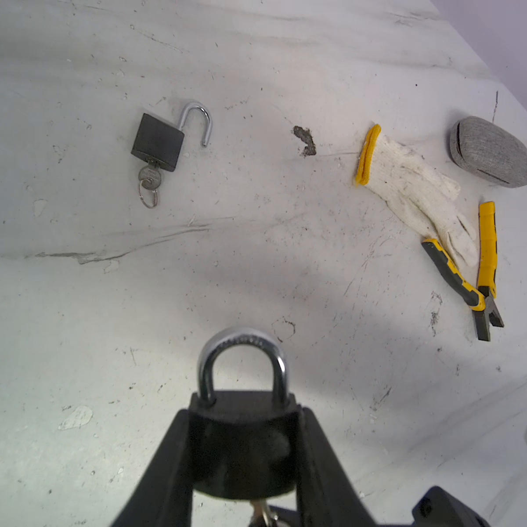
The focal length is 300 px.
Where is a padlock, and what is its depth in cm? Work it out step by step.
Position in the image: (242, 423)
Edges: (188, 411), (299, 416)
Size in the image = sqrt((299 - 188)^2 + (416 - 411)^2) = 111 px
Physical size: about 3.1 cm
Distance from the camera = focal length * physical size / size in the image = 300 * 3.1 / 111 = 8.4 cm
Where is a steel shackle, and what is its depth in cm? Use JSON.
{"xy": [231, 337], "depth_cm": 8.2}
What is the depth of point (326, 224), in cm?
29.2
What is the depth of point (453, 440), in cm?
35.9
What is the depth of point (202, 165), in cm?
24.0
